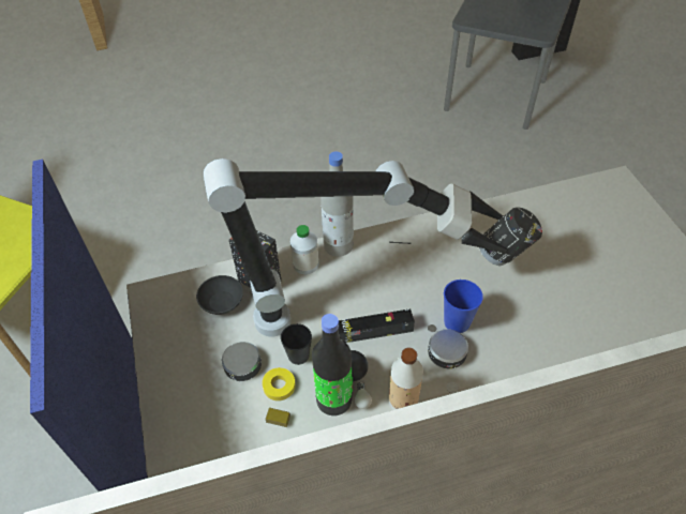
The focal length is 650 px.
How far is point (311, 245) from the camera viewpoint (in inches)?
60.16

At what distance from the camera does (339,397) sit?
4.262ft

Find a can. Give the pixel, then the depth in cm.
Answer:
(448, 348), 141.8 cm

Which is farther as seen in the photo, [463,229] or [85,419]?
[463,229]

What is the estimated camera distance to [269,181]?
1.18 m

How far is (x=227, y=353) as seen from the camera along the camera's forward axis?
55.72 inches

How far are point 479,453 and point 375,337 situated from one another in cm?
62.5

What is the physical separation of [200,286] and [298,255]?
0.24 m

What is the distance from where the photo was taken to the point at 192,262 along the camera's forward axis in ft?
8.51

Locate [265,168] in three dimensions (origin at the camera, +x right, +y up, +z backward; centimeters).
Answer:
(-35.2, 40.1, -293.3)

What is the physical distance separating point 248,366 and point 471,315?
494mm

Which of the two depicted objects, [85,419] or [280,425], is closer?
[85,419]

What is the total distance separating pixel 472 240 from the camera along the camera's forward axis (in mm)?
1407

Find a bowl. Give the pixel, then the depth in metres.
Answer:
[220, 295], 1.555 metres

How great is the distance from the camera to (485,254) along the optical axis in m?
1.49

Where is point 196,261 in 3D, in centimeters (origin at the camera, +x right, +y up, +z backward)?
(-59.0, -1.9, -259.6)

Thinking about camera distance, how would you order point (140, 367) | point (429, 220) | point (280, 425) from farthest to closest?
1. point (429, 220)
2. point (140, 367)
3. point (280, 425)

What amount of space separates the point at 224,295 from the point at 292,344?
0.744 feet

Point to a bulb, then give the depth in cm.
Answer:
[362,396], 134.7 cm

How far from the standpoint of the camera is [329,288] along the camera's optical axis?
1.57m

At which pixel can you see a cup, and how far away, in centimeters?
(297,341), 144.7 centimeters
